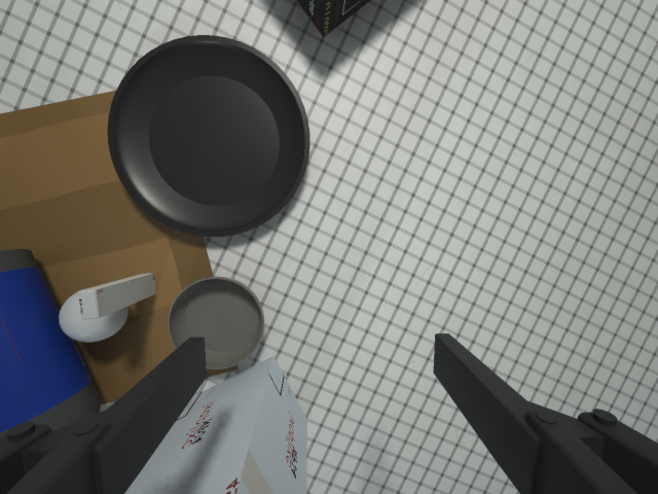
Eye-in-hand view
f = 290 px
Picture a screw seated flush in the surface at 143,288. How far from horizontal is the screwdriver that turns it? approx. 0 deg
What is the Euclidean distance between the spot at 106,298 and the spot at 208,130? approx. 15cm
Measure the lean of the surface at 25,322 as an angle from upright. approx. 25 deg
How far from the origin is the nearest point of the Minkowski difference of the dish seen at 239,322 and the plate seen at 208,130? approx. 3cm
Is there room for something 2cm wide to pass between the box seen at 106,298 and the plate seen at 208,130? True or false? true
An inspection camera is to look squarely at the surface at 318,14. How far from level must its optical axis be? approx. 0 deg
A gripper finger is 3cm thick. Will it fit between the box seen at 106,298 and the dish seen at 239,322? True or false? false
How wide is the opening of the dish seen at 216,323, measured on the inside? approx. 8cm
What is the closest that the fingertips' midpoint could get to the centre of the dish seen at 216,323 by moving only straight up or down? approx. 8cm
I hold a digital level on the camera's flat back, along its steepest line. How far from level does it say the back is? approx. 6 deg
